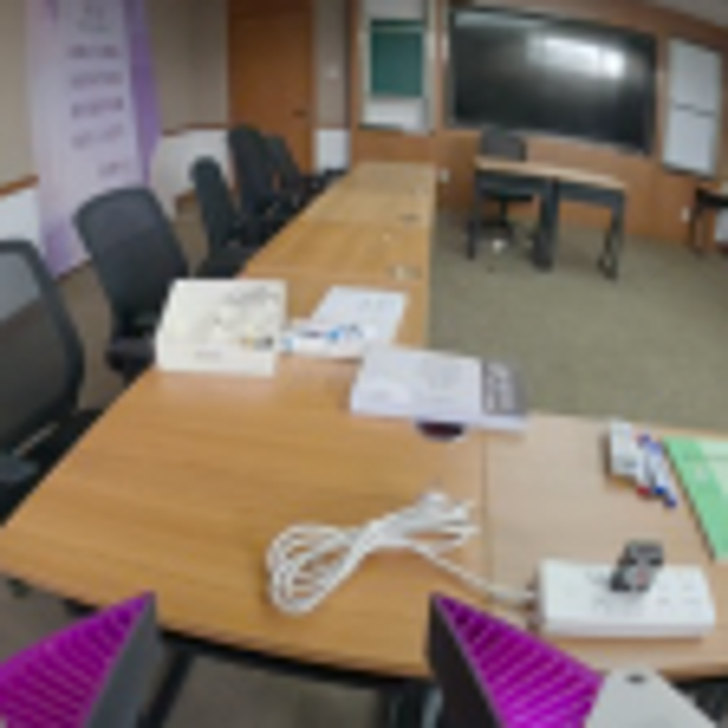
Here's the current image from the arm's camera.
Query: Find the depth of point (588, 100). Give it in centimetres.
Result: Around 501.5 centimetres.
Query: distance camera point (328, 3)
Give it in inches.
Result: It's roughly 196.5 inches from the lens.
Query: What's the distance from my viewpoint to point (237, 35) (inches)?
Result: I'd estimate 206.3 inches.
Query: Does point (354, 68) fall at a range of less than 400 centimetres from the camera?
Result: No.
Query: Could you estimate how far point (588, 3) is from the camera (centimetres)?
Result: 453.9 centimetres or so.
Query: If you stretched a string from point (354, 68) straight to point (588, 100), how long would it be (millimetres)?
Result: I get 2401 millimetres.
